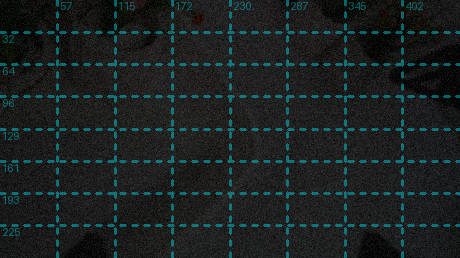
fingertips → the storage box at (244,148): 19 cm.
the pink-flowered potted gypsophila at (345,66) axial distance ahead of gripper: 36 cm.
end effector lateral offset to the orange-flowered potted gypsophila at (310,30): Right 14 cm.
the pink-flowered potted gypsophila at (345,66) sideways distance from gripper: Right 19 cm.
